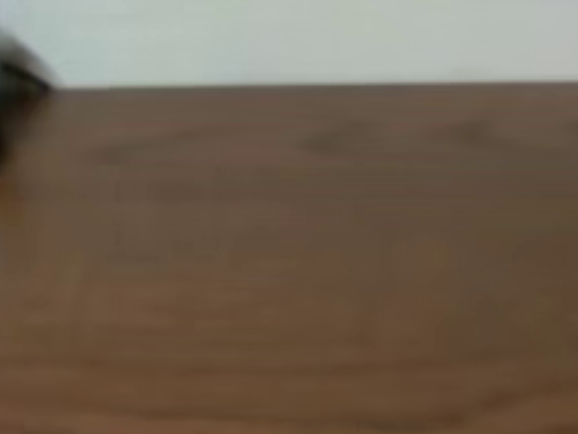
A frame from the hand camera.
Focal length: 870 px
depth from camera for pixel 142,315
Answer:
approx. 39.5 cm
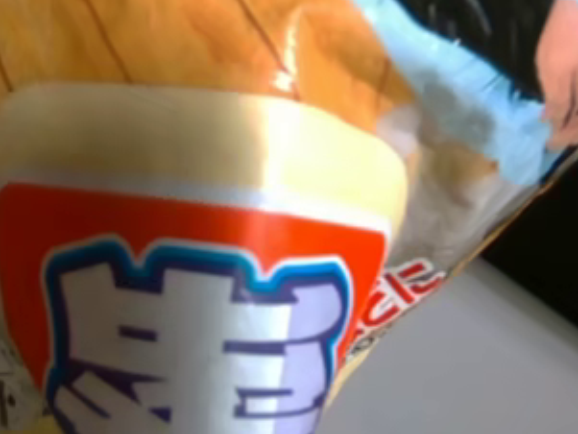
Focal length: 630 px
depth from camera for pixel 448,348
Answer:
approx. 73.6 cm
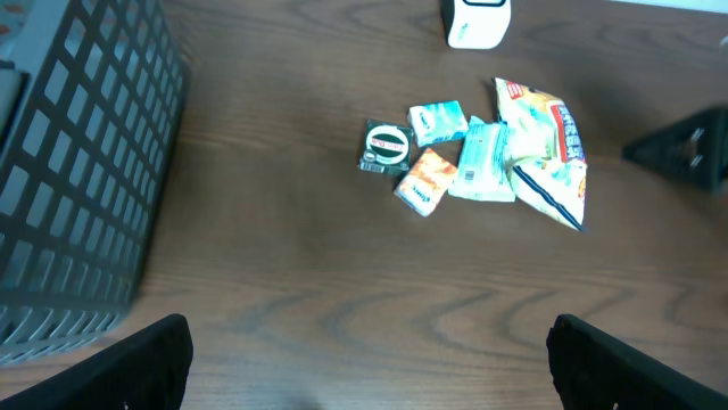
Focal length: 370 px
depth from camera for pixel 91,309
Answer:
approx. 30.0 cm
